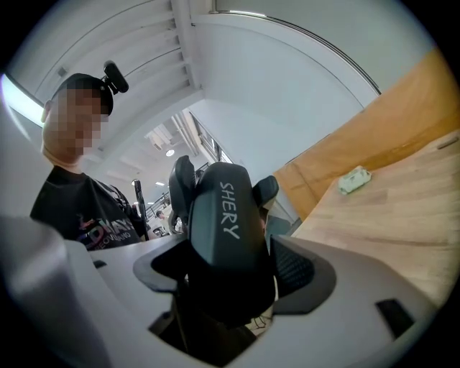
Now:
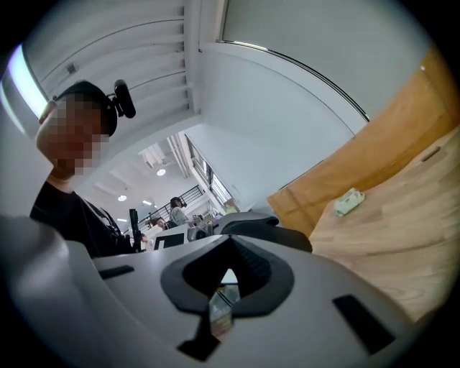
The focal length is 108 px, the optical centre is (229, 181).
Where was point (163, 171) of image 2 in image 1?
[172, 151]
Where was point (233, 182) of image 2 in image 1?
[240, 158]
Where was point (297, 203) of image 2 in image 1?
[303, 179]
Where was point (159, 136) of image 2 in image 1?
[162, 116]
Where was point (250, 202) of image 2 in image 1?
[258, 177]
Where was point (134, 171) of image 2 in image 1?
[143, 154]
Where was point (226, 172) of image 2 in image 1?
[233, 147]
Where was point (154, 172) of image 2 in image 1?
[163, 153]
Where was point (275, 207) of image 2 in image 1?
[281, 182]
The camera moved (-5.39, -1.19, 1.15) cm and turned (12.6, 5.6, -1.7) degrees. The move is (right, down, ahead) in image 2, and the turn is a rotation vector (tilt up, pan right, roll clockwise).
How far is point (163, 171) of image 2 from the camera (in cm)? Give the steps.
Match in image 1: (172, 151)
Lens distortion: too large to triangulate
Depth ≈ 468.8 cm
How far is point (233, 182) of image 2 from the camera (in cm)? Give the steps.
Match in image 1: (240, 158)
Lens distortion: small
Corrected for the turn = (240, 158) rotated by (-12.6, -5.6, 1.7) degrees = (230, 182)
Parallax in x = 230 − 233 = -3 px, too small to triangulate
Depth ≈ 202.9 cm
